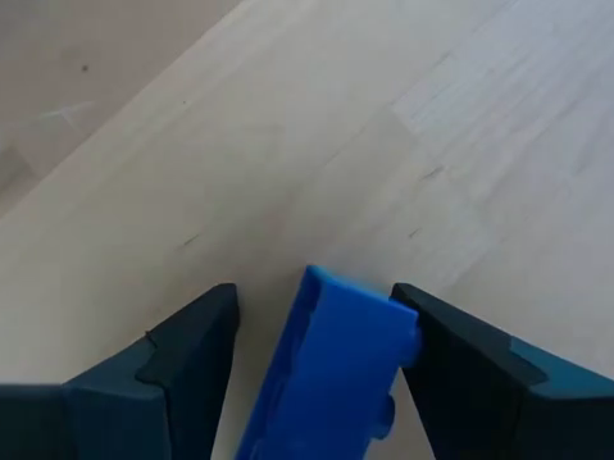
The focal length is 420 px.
### my fingertips and the blue block located at 336,358: how far apart? Use a full sentence.
The distance separating the blue block located at 336,358 from the fingertips is 1.3 in.

